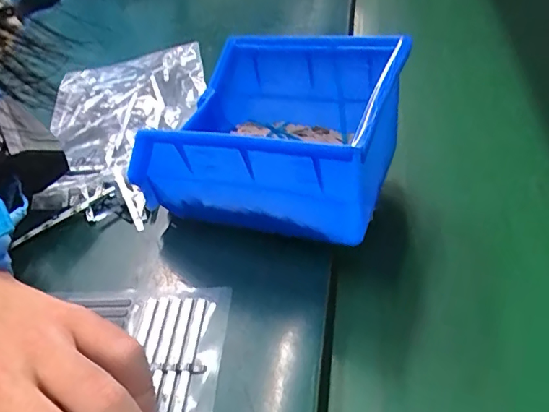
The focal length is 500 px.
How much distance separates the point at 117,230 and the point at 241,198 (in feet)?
0.30

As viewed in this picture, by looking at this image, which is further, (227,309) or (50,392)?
(227,309)

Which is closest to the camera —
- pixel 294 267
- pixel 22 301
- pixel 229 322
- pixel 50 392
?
pixel 50 392

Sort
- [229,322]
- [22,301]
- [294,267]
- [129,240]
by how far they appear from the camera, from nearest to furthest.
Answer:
[22,301] < [229,322] < [294,267] < [129,240]

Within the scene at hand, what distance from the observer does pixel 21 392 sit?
0.18 meters

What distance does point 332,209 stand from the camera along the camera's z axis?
250mm

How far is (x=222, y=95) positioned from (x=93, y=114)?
0.435 ft

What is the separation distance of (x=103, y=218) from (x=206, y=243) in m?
0.07

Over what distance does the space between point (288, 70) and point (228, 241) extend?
0.11m

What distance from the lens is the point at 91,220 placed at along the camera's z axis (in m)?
0.32

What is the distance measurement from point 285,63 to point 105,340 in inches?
7.63

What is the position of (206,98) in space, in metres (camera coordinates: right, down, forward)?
(-0.047, -0.074, 0.342)

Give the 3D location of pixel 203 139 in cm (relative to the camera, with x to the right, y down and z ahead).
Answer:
(-3.5, -3.3, 24.5)

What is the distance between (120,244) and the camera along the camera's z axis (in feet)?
0.99

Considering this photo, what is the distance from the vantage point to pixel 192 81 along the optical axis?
0.42 metres

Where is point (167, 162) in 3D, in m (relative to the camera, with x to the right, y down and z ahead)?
(-0.058, -0.024, 0.269)

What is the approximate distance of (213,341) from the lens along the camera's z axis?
0.24 m

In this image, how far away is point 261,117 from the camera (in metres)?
0.34

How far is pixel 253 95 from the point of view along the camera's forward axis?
1.094 feet

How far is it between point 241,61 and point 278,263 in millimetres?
138

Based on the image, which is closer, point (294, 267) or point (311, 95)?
point (294, 267)

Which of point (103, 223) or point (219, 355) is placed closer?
point (219, 355)

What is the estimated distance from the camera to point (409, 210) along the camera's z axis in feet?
0.98
